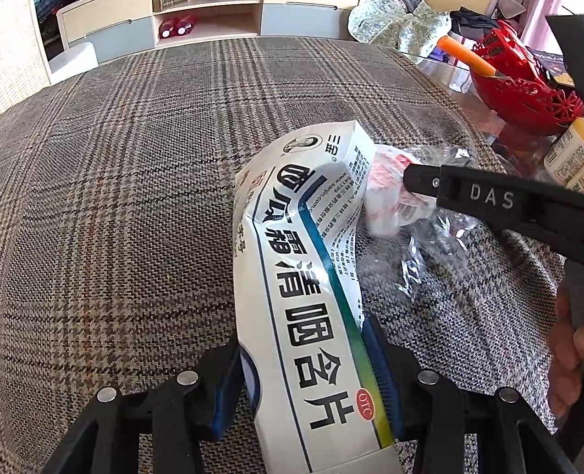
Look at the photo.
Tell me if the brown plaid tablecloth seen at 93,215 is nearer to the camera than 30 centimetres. yep
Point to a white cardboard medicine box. 309,297
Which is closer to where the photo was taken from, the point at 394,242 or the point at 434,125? point at 394,242
